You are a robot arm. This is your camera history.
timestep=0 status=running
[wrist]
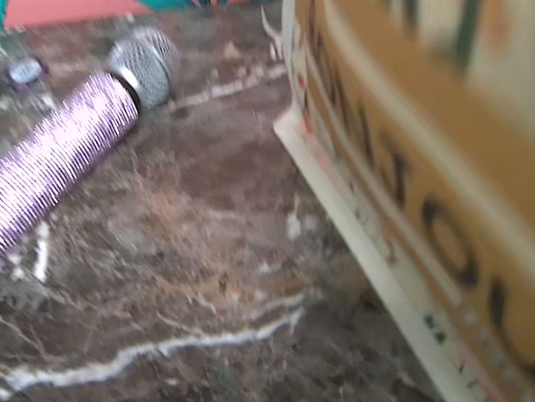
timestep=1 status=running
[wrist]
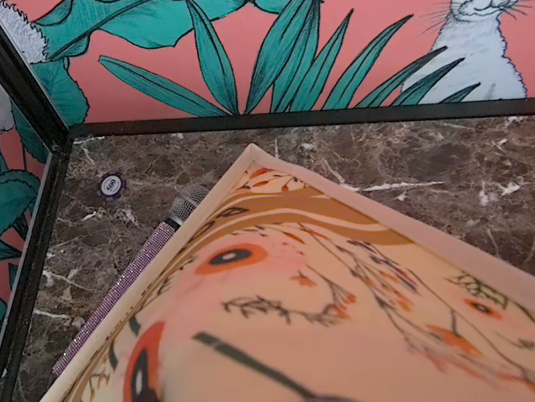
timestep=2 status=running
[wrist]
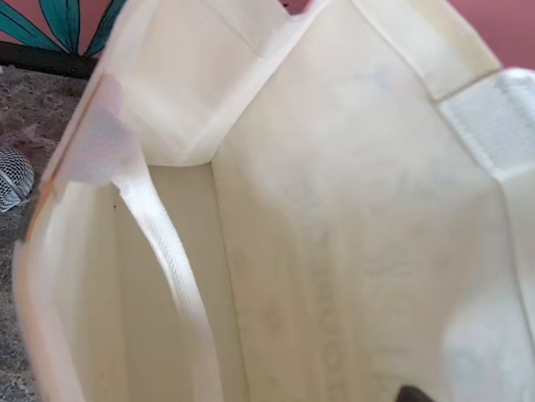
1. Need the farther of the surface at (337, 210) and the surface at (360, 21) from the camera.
It would be the surface at (337, 210).
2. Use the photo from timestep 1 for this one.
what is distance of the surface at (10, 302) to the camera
Roughly 54.0 cm.
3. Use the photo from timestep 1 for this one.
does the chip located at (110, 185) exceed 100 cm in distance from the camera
no
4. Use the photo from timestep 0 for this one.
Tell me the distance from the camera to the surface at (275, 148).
About 30.2 cm from the camera.
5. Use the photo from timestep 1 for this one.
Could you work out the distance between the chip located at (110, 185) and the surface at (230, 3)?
About 25.6 cm.
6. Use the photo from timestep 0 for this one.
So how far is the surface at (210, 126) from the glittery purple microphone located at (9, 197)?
Somewhere around 14.2 cm.
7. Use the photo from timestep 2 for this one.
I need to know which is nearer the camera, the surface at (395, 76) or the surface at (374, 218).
The surface at (395, 76) is closer.
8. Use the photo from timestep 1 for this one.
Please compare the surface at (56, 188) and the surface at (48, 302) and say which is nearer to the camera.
It looks like the surface at (48, 302) is nearer.
